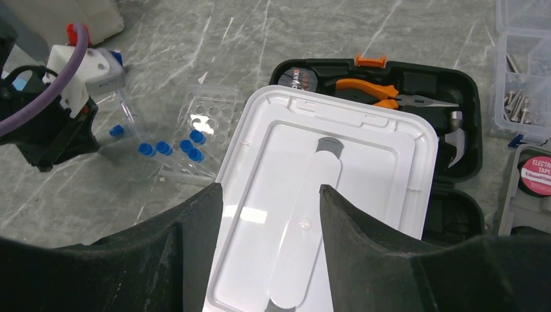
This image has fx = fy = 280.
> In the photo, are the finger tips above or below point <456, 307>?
Above.
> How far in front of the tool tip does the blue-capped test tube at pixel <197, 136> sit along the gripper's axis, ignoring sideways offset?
Approximately 12.8 centimetres.
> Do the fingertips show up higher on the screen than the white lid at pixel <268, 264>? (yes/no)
Yes.
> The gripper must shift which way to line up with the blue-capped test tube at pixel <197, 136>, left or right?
Left.
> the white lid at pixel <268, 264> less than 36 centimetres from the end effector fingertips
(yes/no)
Yes.
